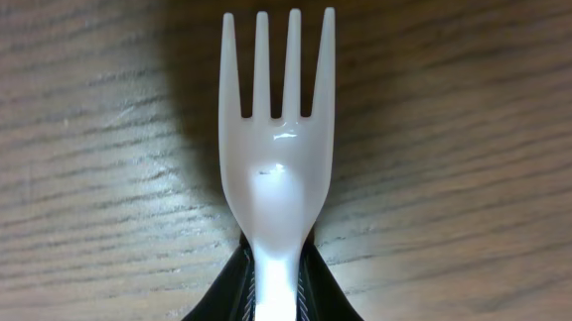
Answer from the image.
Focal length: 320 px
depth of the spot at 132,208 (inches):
3.4
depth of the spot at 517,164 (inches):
3.3
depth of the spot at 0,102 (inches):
2.7
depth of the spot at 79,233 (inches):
3.6
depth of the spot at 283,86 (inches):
2.7
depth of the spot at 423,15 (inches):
2.5
